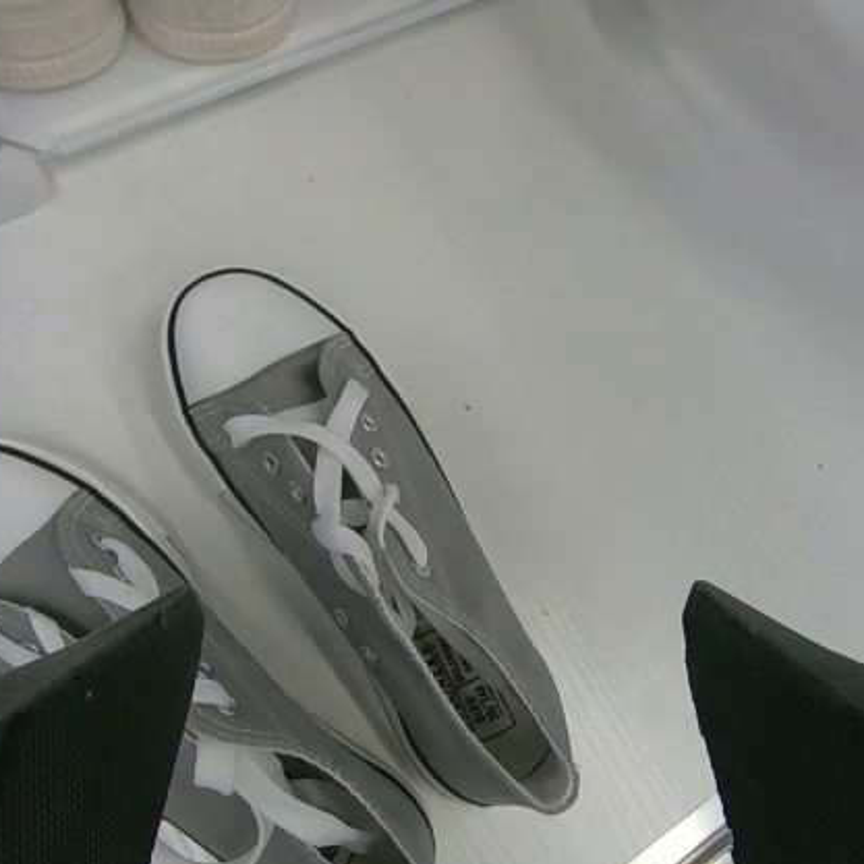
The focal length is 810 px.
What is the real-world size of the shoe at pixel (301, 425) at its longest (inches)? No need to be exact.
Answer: Best guess, 10in.
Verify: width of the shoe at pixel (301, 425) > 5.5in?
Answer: No.
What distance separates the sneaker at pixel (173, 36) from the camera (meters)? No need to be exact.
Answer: Maybe 0.37m.
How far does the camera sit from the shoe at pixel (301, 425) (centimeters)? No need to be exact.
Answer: Around 29cm.
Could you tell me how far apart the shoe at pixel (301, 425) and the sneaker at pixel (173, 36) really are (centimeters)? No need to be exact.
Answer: I get 22cm.
